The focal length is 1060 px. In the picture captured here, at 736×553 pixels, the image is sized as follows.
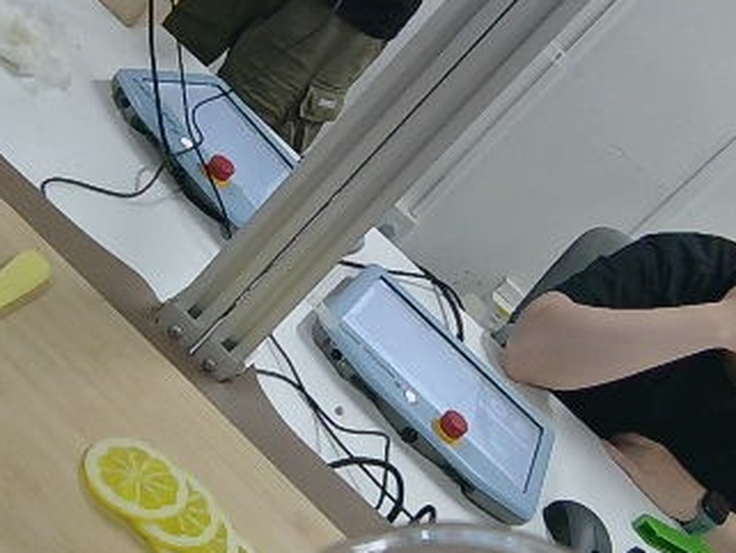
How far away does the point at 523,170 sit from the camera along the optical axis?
259.3 centimetres

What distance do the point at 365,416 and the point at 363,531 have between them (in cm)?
33.6

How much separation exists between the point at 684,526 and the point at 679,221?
128.0 cm

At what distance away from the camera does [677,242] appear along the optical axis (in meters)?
1.468

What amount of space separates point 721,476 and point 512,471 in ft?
1.531

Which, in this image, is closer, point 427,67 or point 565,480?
point 427,67

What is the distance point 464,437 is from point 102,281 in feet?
1.645

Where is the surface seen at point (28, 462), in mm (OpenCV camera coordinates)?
(-171, 94, 537)

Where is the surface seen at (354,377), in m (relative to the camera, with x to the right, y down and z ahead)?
(-0.014, 0.102, 1.075)

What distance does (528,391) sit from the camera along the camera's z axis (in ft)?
4.537

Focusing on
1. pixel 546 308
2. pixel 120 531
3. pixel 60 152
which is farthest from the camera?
pixel 546 308

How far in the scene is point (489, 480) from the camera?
106.9 cm

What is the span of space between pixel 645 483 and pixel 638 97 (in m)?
1.303

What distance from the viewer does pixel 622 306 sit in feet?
4.627

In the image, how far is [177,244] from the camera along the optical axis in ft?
3.387

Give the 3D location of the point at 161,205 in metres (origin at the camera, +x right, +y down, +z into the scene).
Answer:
(-0.208, -0.072, 1.065)

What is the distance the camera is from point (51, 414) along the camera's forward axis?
571mm

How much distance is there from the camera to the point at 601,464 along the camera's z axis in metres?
1.380

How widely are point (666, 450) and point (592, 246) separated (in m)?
0.460

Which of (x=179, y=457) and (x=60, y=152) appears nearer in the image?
(x=179, y=457)

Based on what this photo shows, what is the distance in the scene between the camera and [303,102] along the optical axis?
1.726m

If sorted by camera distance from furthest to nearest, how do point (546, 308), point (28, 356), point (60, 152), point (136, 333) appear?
point (546, 308) → point (60, 152) → point (136, 333) → point (28, 356)

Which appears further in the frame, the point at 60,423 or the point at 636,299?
the point at 636,299
